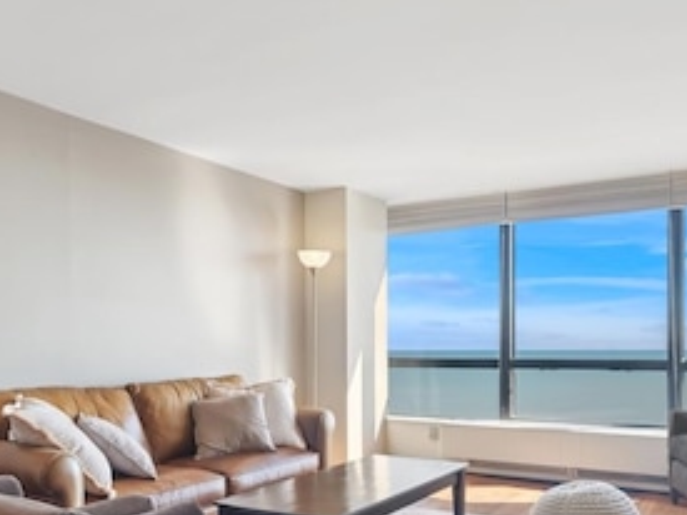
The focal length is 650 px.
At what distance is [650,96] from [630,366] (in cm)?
236

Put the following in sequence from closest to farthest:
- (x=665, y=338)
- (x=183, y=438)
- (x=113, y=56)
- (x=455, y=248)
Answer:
(x=113, y=56) → (x=183, y=438) → (x=665, y=338) → (x=455, y=248)

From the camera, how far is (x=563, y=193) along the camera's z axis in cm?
510

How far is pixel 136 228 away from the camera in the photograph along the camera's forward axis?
14.0 ft

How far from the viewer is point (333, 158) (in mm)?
4651

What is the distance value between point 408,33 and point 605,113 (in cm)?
143

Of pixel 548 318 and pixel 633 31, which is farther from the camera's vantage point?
pixel 548 318

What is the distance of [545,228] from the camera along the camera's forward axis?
5459 millimetres

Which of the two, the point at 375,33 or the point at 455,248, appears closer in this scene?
the point at 375,33

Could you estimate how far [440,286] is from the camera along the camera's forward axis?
6.11 m

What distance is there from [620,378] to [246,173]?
3314mm

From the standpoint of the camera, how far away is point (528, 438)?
4838 millimetres

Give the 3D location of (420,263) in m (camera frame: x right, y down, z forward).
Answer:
(0.78, 0.09, 6.20)

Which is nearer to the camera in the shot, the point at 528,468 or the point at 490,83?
the point at 490,83

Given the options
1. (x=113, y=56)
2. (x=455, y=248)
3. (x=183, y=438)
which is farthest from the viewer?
(x=455, y=248)

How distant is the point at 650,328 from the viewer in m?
4.81

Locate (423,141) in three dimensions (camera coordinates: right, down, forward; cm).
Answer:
(54, -71, 422)

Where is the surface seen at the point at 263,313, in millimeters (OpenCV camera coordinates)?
(-578, 466, 5133)

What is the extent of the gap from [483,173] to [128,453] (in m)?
3.14

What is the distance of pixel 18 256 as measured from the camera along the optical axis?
3.65 metres

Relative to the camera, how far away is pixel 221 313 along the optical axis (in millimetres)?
4796

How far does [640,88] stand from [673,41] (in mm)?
501

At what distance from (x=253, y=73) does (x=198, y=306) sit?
1877 mm
